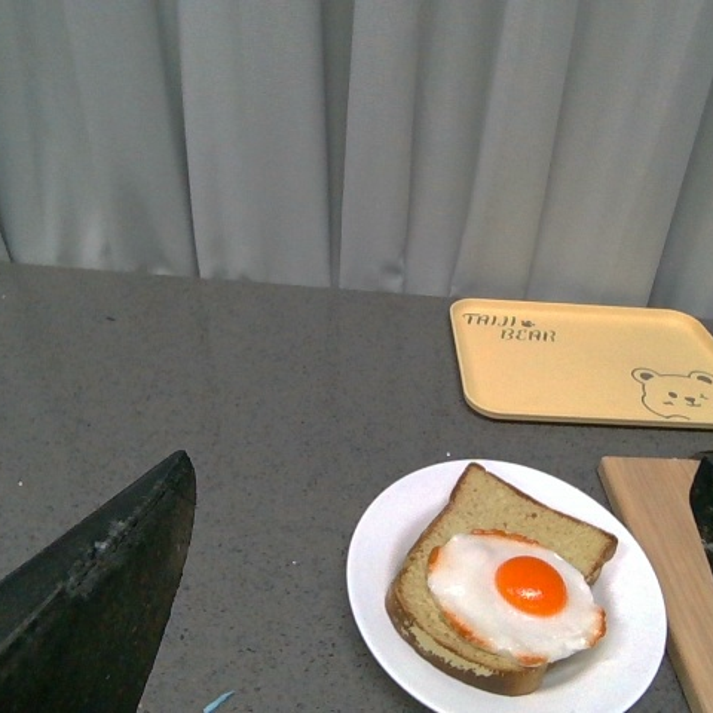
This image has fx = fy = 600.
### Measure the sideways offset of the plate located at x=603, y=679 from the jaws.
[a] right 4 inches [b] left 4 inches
a

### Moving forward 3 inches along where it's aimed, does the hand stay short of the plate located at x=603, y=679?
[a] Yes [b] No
a

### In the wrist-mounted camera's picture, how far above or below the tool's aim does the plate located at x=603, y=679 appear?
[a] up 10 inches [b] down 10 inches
b

